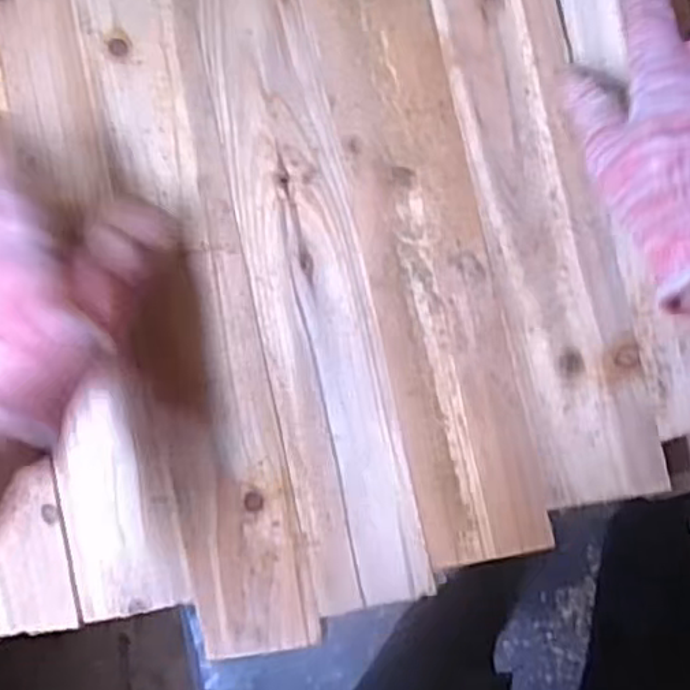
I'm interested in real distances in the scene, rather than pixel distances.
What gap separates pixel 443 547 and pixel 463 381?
0.096 m

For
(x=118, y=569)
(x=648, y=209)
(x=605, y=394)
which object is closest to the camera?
(x=648, y=209)

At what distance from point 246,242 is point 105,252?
0.084 m

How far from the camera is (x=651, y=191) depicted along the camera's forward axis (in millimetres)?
371

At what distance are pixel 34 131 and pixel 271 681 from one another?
1.024m

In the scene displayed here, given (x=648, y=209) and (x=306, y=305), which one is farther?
(x=306, y=305)

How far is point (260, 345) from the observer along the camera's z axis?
1.588 feet

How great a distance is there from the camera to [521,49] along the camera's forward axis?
45.7cm

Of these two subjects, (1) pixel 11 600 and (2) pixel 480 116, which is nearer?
(2) pixel 480 116

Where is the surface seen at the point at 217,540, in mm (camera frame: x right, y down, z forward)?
(-75, 116, 489)

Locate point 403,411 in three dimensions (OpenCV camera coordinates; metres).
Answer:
(0.035, 0.039, 0.471)

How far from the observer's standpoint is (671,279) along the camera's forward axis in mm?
365

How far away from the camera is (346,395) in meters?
0.477

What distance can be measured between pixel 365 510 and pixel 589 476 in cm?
13.2

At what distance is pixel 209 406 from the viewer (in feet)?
1.608

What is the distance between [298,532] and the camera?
48.1 cm

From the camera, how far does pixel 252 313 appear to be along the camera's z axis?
0.485 m

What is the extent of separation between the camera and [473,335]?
462 millimetres

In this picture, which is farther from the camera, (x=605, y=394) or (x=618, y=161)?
(x=605, y=394)

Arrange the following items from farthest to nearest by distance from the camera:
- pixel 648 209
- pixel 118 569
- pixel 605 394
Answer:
pixel 118 569
pixel 605 394
pixel 648 209

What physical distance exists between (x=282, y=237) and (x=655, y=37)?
235mm

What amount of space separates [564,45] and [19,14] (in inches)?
13.39

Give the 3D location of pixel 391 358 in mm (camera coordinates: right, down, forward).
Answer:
(28, 8, 471)
